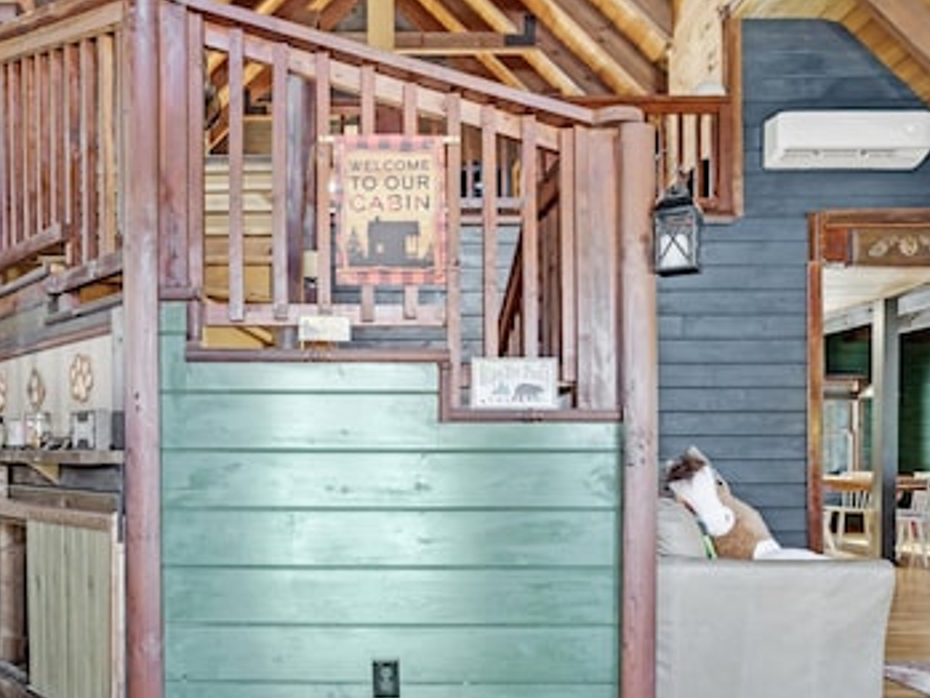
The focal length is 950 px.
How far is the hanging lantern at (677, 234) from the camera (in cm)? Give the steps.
Edges: (678, 179), (679, 275)
Physical size ≈ 27.5 cm
Size in pixels = √((679 - 678)² + (275 - 179)²) = 96 px
Depth = focal length · physical size / size in pixels = 950 · 27.5 / 96 = 272.1 cm
